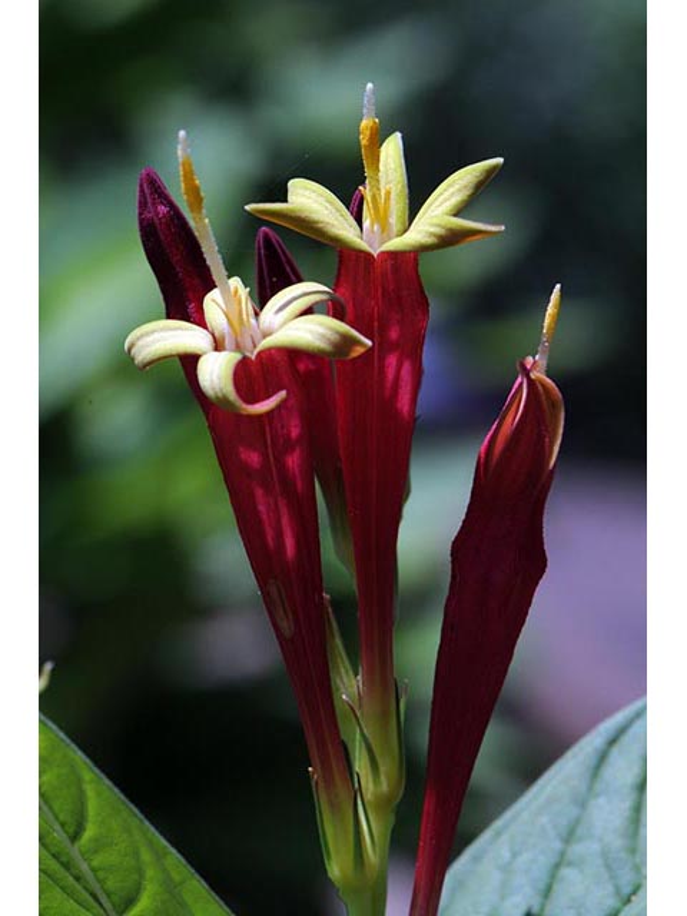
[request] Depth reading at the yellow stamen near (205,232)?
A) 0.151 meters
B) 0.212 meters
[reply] A
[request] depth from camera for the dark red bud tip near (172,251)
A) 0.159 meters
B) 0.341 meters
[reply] A
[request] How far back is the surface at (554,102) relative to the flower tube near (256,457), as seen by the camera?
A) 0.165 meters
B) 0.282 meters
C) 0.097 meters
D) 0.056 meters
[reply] D
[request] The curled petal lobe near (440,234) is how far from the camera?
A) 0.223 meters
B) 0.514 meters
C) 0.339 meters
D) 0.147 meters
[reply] D
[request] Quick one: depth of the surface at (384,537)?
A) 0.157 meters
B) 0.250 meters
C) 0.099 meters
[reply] A
